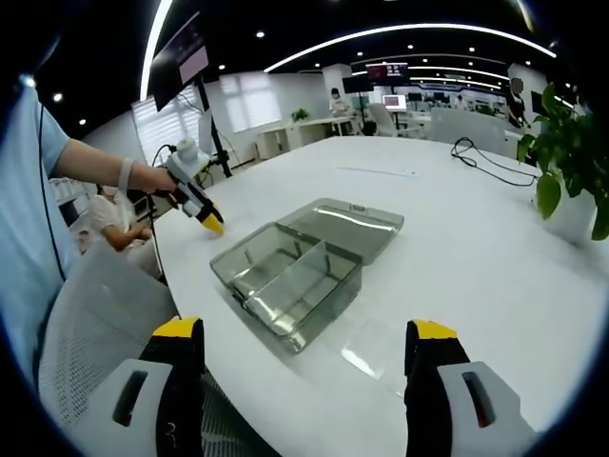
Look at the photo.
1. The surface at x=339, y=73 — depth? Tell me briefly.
Roughly 406.1 centimeters from the viewpoint.
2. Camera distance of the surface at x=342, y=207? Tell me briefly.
The surface at x=342, y=207 sits about 33.8 centimeters away.
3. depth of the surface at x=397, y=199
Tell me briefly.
37.9 centimeters or so.
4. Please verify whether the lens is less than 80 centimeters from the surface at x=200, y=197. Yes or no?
yes
